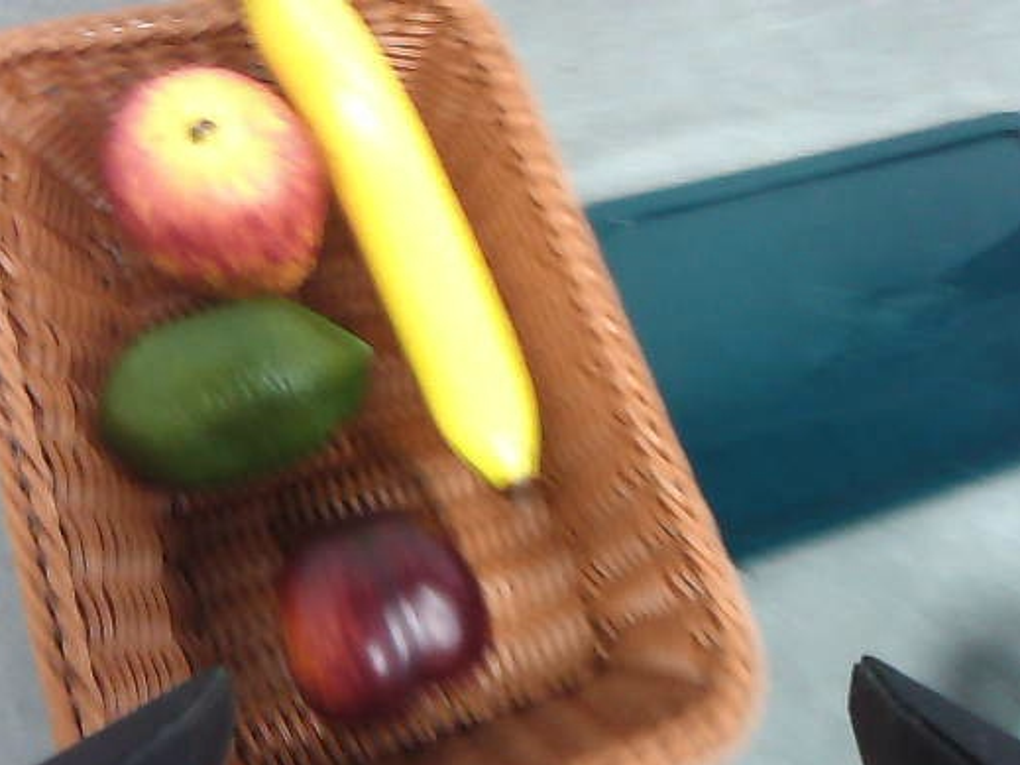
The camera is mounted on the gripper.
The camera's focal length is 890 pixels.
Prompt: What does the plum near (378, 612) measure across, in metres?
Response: ~0.057 m

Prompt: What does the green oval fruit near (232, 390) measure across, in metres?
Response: ~0.055 m

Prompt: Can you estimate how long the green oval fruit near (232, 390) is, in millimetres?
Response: ~86 mm

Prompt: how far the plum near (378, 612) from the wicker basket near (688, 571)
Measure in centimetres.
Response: ~9.8 cm

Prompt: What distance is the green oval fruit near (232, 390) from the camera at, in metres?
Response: ~0.274 m

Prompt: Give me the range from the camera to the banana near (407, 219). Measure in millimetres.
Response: ~311 mm

